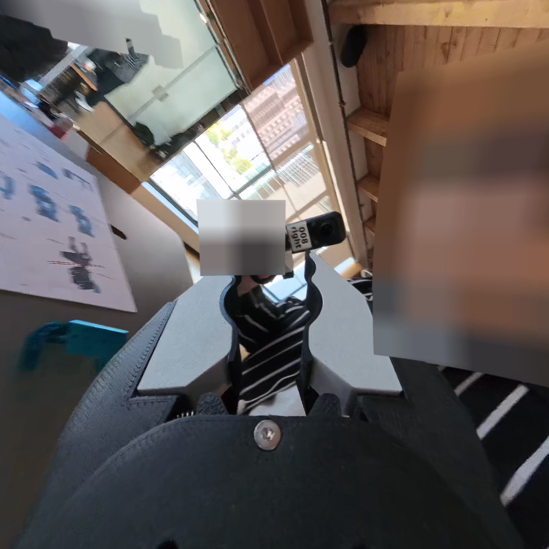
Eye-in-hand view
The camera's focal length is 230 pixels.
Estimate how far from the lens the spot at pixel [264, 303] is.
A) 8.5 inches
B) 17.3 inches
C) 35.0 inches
B) 17.3 inches
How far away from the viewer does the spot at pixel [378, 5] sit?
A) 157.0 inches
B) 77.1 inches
B) 77.1 inches
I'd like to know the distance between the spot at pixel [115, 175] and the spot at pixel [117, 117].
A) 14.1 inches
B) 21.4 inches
B) 21.4 inches
